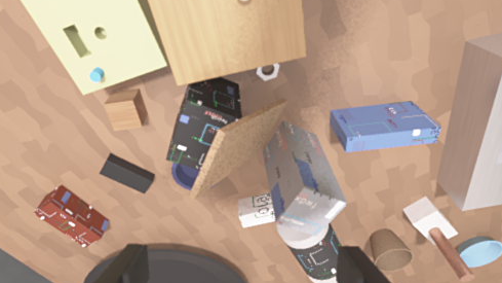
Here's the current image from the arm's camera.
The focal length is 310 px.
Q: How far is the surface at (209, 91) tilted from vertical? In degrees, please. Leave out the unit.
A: 0
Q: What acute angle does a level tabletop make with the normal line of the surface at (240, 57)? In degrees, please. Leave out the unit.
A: 90
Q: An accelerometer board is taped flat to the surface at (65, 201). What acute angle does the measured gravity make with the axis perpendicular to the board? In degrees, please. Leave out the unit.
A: 90
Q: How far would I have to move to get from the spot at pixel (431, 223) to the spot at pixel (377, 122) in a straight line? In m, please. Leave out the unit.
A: 0.189
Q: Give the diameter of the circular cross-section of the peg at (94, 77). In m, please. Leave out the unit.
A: 0.008
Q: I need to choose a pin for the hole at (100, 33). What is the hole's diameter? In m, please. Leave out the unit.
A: 0.009
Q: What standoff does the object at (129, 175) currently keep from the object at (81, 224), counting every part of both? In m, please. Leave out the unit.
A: 0.061
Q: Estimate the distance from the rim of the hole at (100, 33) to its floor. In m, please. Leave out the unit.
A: 0.012
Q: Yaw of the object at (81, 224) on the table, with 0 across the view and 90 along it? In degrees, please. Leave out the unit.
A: 58
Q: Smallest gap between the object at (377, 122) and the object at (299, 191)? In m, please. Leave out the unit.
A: 0.018
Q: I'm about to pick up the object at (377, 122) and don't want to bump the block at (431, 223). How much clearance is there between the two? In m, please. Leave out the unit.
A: 0.133
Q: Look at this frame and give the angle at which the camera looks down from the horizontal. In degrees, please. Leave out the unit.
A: 57
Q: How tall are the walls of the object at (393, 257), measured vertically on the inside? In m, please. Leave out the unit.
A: 0.037
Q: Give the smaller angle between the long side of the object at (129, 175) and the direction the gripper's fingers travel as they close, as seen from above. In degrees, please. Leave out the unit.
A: 36
